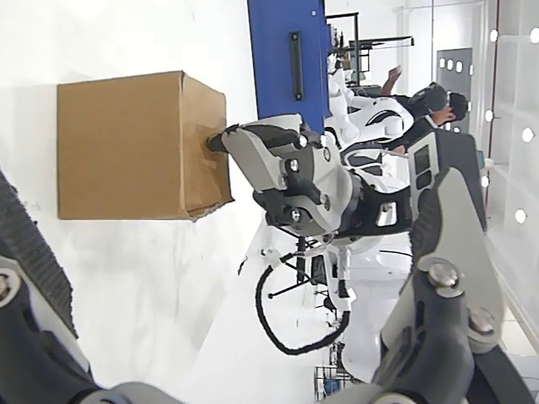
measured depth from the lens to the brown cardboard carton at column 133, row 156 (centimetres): 22.2
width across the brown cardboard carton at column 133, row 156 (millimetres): 86
